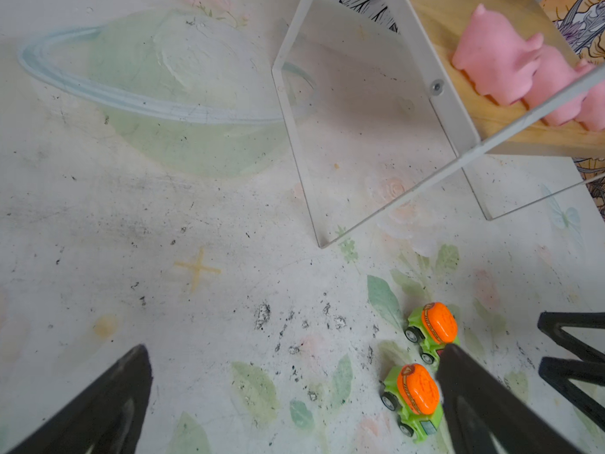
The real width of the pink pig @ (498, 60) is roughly 3.9 centimeters.
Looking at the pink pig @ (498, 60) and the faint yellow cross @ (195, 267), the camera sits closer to the pink pig.
